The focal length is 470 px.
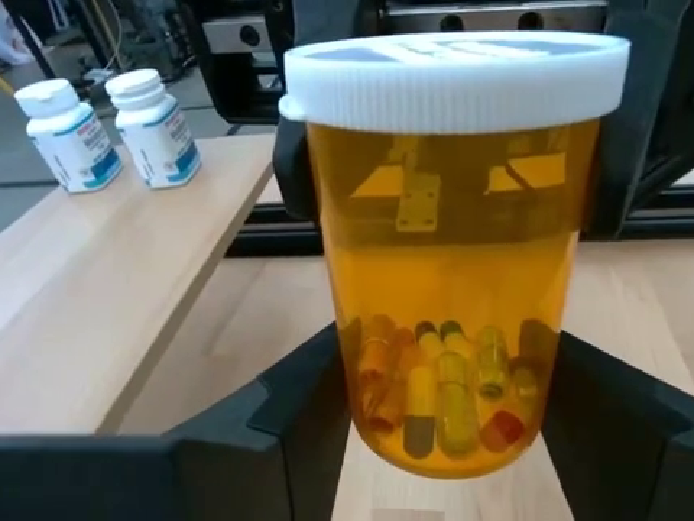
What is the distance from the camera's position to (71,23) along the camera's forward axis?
13.264 feet

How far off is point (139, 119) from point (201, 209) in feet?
0.272

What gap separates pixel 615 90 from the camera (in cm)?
5.8

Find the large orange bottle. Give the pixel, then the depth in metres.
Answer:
[451,248], 0.065 metres

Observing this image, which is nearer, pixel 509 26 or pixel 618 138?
pixel 618 138

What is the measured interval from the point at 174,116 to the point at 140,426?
0.255 metres

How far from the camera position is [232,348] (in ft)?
1.490

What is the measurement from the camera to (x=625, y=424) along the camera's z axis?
6.1cm

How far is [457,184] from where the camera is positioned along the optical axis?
60 millimetres

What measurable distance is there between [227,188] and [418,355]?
33.6 centimetres

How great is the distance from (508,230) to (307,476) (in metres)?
0.047

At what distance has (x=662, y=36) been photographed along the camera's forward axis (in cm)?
7.0

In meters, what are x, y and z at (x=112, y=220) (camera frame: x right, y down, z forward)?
(-0.179, -0.030, 0.378)

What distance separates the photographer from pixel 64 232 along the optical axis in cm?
37.6

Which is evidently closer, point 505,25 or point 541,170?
point 541,170

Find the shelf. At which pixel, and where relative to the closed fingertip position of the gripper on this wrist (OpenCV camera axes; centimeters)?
(87,275), offset (-19.1, -1.0, 21.6)

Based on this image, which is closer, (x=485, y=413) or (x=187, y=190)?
(x=485, y=413)

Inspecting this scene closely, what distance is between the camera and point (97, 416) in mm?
229

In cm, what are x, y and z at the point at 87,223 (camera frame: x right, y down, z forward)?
(-19.9, -2.8, 38.0)
